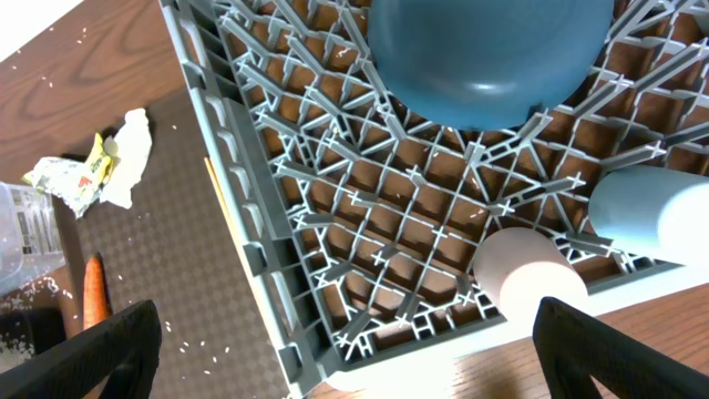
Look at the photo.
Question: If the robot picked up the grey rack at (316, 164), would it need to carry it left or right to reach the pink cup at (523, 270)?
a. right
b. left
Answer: a

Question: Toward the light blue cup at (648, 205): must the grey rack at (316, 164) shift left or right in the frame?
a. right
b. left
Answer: a

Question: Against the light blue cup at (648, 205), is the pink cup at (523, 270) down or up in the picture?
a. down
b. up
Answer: a

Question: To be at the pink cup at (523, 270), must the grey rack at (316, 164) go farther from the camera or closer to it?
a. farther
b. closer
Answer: b

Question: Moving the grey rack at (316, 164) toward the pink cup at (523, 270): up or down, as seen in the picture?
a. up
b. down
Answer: b

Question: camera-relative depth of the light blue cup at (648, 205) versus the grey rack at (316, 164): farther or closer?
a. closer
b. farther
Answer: a

